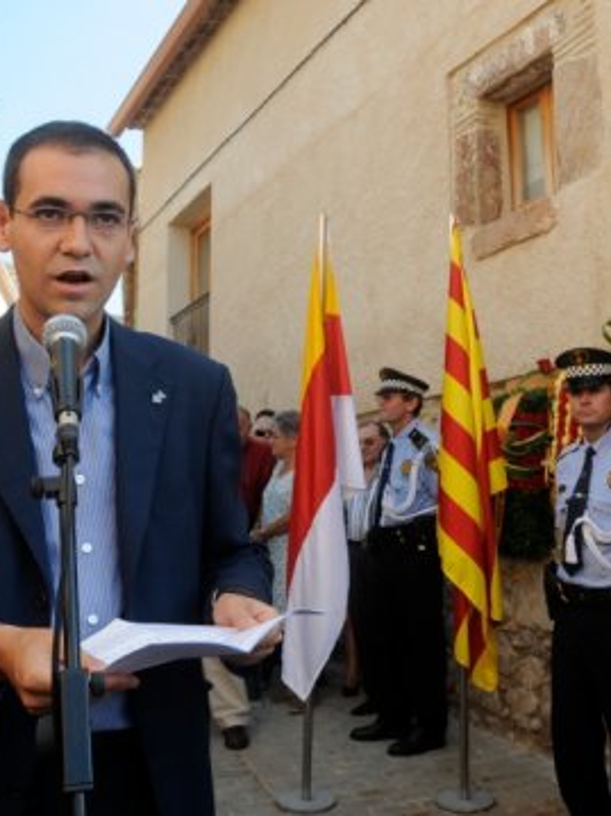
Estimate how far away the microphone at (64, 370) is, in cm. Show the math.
Opposite edges: (65, 314), (65, 443)
True size across the line of sight ≈ 19.7 cm
Size in the image = 443 - 314 = 129 px
Focal length ≈ 860 px
Distance from the camera = focal length · true size / size in the image = 860 · 19.7 / 129 = 131.3 cm
